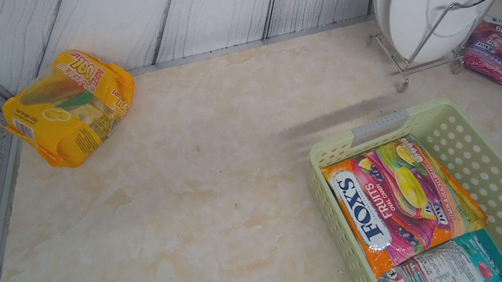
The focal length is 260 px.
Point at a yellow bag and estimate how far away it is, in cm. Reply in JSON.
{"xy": [65, 112], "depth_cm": 38.2}
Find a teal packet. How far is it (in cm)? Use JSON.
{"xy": [455, 269], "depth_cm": 29.3}
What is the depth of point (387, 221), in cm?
30.3
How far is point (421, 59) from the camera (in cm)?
42.7
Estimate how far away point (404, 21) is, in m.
0.377
